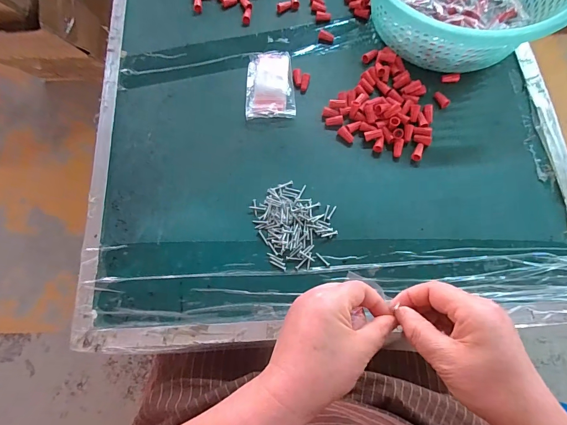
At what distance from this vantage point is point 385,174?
1.401 ft

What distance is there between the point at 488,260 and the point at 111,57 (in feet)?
1.905

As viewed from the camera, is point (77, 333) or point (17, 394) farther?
point (17, 394)

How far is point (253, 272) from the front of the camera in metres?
0.390

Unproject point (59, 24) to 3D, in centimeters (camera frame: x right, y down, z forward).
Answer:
(-64.9, -54.4, 96.9)

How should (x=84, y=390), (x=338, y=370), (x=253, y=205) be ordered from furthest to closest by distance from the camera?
1. (x=84, y=390)
2. (x=253, y=205)
3. (x=338, y=370)

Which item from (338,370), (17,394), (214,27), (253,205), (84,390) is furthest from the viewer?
(17,394)

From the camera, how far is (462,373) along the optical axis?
237 millimetres

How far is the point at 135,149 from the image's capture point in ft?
1.461

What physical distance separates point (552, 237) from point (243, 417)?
0.394 m

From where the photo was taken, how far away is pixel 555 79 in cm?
131.2

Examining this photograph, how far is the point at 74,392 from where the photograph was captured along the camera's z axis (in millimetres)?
1039

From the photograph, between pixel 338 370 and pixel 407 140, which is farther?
pixel 407 140

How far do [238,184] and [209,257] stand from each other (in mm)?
97

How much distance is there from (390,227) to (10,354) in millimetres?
1307

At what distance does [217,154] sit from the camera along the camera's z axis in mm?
437

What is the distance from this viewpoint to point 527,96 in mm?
451

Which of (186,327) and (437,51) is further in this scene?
(437,51)

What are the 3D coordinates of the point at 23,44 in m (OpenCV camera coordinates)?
(-0.849, -0.549, 1.093)

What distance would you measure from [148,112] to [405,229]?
37.4cm

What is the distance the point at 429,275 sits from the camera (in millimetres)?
383

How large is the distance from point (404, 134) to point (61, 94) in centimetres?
150.1

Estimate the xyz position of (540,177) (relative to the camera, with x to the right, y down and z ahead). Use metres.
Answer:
(0.318, -0.044, 0.415)
